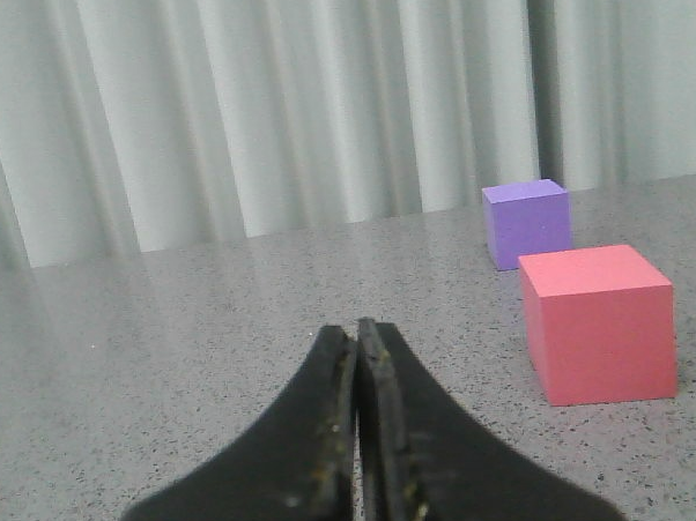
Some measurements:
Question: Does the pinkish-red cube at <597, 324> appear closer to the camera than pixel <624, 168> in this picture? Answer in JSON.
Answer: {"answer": true}

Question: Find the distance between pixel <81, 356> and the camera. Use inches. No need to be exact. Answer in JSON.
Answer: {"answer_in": 18}

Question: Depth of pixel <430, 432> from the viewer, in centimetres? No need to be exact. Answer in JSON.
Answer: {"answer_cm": 8}

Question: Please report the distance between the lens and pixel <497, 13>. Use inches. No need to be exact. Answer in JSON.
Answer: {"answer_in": 25}

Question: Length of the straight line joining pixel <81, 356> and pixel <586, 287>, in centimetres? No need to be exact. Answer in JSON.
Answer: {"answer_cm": 38}

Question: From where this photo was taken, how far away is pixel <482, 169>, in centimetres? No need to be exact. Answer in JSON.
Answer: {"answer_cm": 71}

